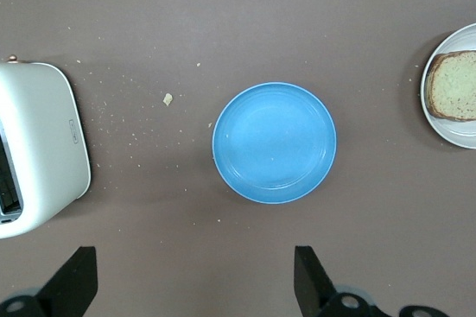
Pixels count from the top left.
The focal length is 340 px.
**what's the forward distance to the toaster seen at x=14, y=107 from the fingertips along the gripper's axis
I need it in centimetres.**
23.8 cm

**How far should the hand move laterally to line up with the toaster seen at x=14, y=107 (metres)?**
Left by 0.233 m

